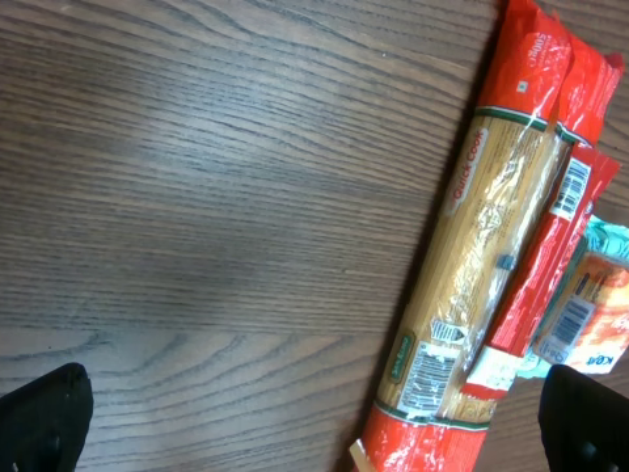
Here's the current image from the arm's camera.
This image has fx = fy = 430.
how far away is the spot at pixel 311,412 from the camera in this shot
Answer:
0.257 m.
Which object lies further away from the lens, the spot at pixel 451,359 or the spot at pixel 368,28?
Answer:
The spot at pixel 451,359.
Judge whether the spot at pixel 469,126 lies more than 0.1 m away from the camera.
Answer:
Yep.
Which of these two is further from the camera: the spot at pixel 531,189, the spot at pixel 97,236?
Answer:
The spot at pixel 531,189.
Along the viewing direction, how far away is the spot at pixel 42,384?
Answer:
0.081 m.
